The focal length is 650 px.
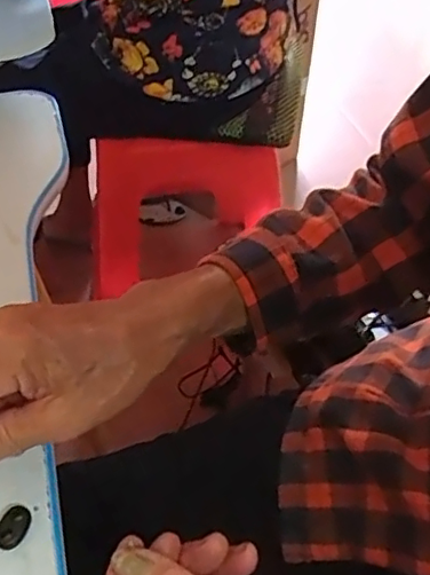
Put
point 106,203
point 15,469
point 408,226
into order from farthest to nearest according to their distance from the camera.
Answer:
point 106,203
point 408,226
point 15,469

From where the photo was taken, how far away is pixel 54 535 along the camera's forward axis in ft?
1.084

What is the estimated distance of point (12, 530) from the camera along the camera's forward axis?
328 mm

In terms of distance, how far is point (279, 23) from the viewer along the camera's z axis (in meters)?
0.896

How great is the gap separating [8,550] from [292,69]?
2.924ft

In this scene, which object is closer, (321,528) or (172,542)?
(172,542)

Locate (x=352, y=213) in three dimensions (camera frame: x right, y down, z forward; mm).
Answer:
(87, -47, 418)

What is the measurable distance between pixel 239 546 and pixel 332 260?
16.5cm

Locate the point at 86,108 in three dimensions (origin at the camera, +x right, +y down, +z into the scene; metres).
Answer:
(-0.166, -0.231, 0.822)

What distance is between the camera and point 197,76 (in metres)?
0.821

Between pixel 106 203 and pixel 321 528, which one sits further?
pixel 106 203

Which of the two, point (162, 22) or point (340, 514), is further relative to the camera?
point (162, 22)

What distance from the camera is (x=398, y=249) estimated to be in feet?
1.355

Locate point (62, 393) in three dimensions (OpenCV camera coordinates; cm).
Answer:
(-7.4, 5.1, 31.6)

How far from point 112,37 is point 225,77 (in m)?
0.155

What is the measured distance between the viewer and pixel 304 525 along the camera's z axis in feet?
1.544

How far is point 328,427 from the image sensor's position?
47.9cm

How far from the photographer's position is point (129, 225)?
990mm

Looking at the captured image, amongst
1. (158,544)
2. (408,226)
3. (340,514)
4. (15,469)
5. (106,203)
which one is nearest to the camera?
(158,544)

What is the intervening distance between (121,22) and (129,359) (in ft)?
2.020

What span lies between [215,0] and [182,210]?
2.690 ft

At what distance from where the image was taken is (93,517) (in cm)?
51.3
